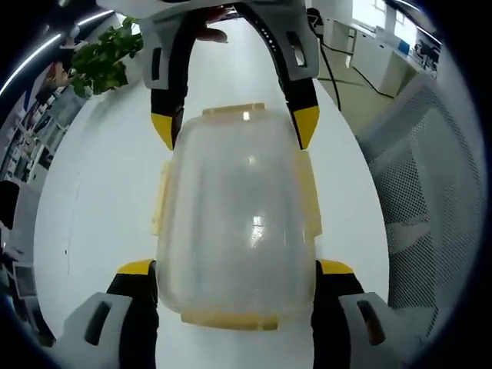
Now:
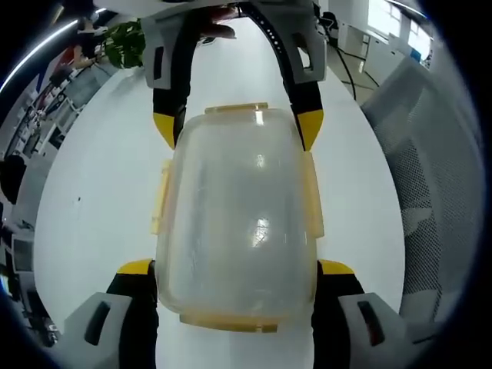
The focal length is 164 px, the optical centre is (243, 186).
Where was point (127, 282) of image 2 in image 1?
on the gripper
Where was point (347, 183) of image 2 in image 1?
hidden
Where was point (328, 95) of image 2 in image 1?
hidden
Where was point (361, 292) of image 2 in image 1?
on the gripper
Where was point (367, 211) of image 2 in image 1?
hidden
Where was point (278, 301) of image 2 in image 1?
moved
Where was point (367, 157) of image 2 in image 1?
[357, 219]
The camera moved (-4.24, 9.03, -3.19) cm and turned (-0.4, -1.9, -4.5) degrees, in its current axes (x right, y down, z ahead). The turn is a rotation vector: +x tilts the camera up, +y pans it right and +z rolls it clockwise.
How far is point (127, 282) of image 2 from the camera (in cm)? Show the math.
Match in image 1: it moves with the camera, so can't triangulate
Depth ~ 6.3 cm
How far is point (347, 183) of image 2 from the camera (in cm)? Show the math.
Match in image 1: hidden, so can't triangulate
Depth ~ 17.1 cm
